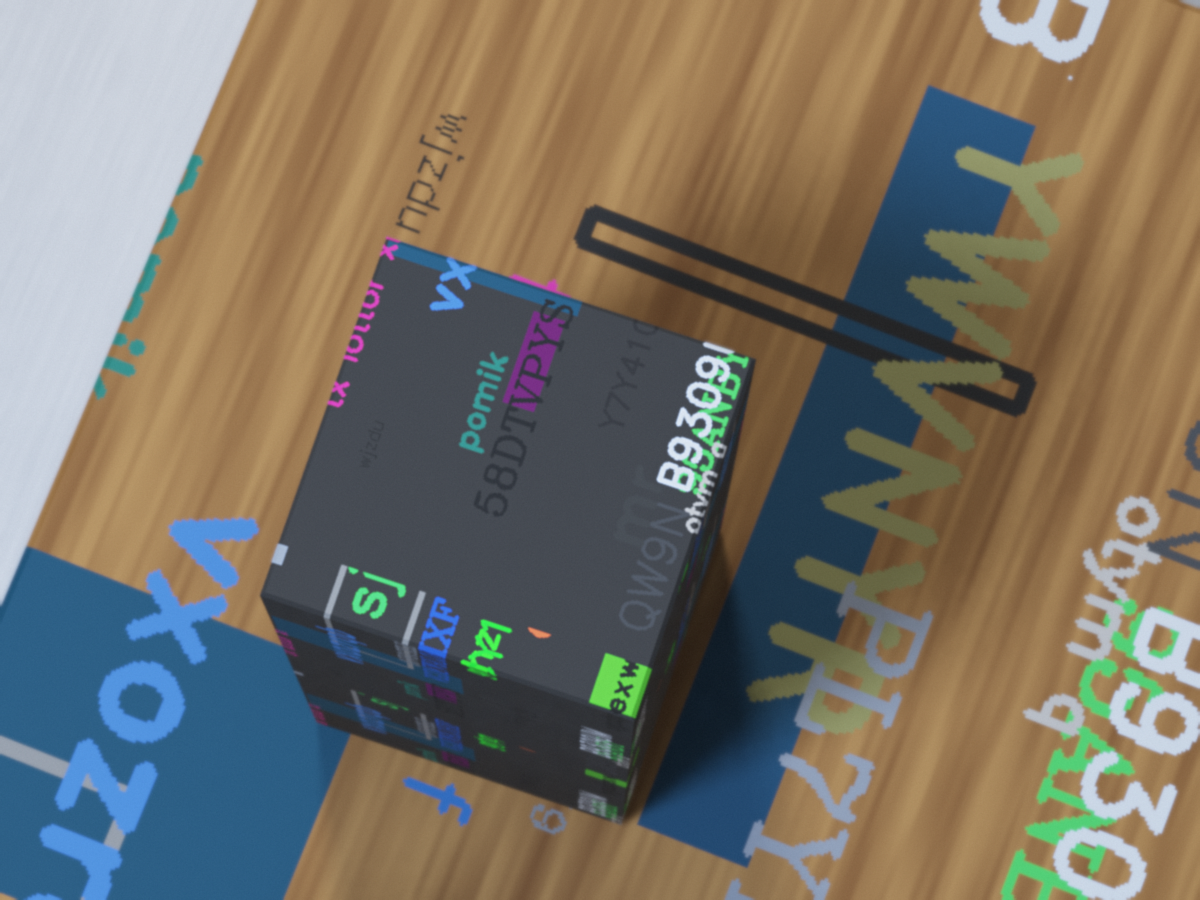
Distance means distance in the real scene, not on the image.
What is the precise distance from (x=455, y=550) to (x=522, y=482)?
0.69 inches

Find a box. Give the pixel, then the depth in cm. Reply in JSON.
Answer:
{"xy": [506, 528], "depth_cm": 82.5}

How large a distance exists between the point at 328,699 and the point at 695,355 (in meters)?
0.162

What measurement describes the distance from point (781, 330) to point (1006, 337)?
51 mm

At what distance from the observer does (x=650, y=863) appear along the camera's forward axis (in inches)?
39.70

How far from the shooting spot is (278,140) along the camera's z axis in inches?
40.83

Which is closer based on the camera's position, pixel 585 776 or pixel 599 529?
pixel 599 529

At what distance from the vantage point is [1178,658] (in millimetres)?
1017

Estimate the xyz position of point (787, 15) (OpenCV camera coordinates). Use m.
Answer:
(0.043, -0.100, 1.043)

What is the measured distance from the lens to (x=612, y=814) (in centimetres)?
99.3

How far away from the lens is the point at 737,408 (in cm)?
83.0

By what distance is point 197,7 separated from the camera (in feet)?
6.222

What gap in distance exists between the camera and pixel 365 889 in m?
1.007

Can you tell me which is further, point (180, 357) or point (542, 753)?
point (180, 357)

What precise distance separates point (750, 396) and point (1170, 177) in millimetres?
109

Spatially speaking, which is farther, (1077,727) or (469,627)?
(1077,727)

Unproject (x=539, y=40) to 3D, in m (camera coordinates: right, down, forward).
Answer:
(-0.014, -0.094, 1.042)

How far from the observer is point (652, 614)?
0.823 m
